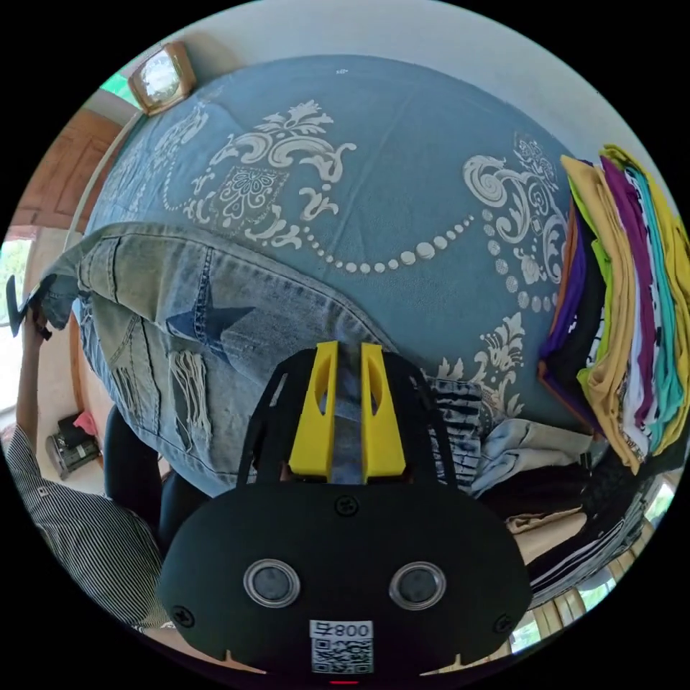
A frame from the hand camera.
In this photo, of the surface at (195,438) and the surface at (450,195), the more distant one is the surface at (195,438).
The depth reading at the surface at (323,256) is 0.21 metres.
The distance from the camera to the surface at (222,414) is 0.25 metres.
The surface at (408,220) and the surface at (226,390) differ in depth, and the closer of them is the surface at (408,220).
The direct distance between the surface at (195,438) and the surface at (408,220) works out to 0.43 metres.
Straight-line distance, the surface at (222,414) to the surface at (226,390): 0.04 metres.
